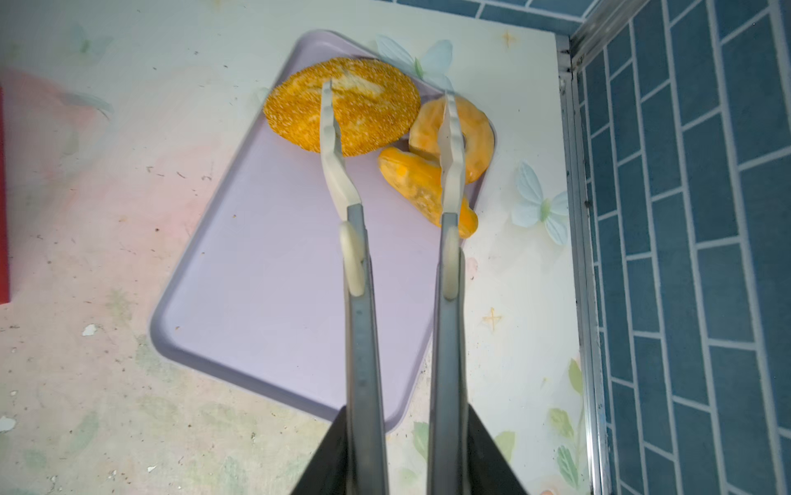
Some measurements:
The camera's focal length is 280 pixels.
[request] What is the separation between the fingertips and the lilac plastic tray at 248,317? A rough figure will do.
[reply] 25 centimetres.
[request] Suppose you drive the end effector forward by 40 centimetres. Would you still come up short of the grainy golden pastry at 375,95? Write 1 for yes and 0 for no.
[reply] 0
[request] Left or right: which way must the jaws travel to line up with the grainy golden pastry at 375,95?
[reply] Left.
